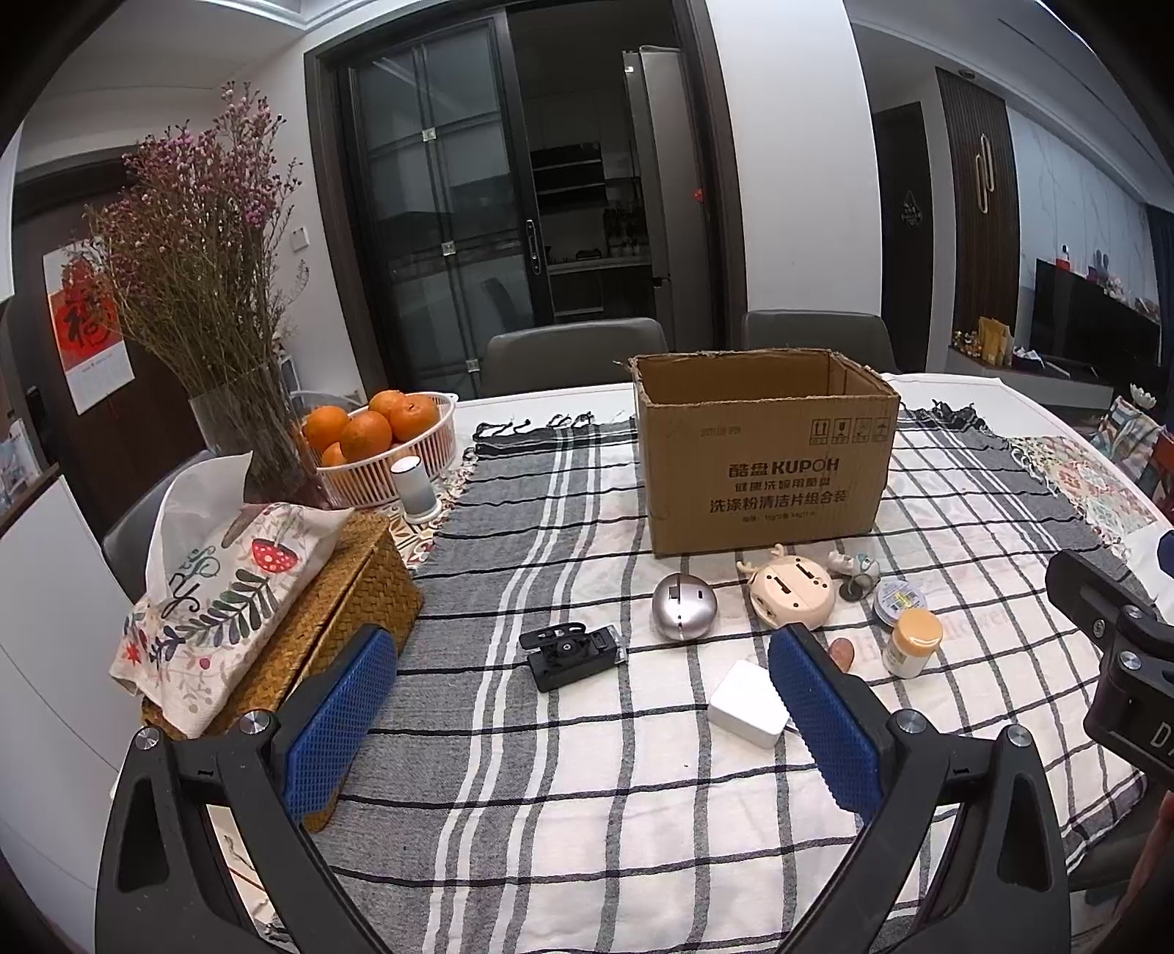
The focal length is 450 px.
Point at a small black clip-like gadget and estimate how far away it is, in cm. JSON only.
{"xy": [564, 654], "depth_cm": 30.5}
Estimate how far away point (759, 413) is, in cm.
32.8
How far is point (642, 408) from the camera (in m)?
0.349
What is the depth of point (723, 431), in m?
0.340
